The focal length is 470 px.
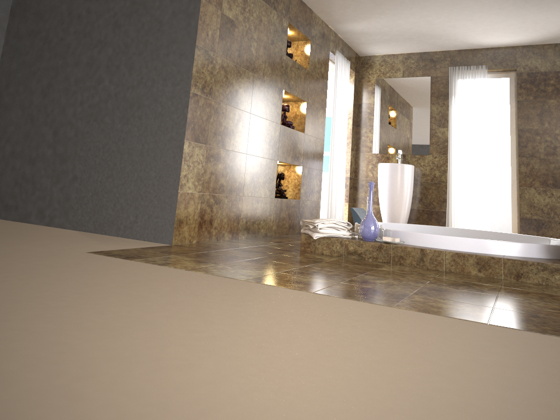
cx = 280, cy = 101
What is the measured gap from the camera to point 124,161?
11.6 ft

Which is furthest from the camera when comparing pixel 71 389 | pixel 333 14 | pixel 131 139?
pixel 333 14

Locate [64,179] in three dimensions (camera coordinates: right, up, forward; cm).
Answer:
(-174, -63, 380)

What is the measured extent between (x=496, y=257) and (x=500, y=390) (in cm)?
201

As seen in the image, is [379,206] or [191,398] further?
[379,206]

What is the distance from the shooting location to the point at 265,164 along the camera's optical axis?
437 centimetres

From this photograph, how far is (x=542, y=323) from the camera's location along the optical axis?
1731 millimetres

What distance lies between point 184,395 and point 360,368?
0.44 meters

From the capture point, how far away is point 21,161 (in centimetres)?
408

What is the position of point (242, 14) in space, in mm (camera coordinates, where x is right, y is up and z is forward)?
(-322, 746, 4064)

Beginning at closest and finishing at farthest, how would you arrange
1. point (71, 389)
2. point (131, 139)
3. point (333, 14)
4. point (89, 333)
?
1. point (71, 389)
2. point (89, 333)
3. point (131, 139)
4. point (333, 14)

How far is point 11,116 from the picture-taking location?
4279mm

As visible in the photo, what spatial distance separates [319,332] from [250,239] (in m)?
2.72

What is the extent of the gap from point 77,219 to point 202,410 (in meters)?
3.16

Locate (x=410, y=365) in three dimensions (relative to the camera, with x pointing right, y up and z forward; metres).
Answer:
(0.32, -0.65, 1.17)

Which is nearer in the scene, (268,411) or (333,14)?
(268,411)

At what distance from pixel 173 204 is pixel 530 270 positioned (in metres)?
2.27

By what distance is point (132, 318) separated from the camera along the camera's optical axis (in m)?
1.38

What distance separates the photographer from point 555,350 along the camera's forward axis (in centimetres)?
140

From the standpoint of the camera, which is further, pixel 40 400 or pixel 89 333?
pixel 89 333

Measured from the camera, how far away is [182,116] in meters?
3.39

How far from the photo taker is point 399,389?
1009 millimetres

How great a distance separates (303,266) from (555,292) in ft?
4.34
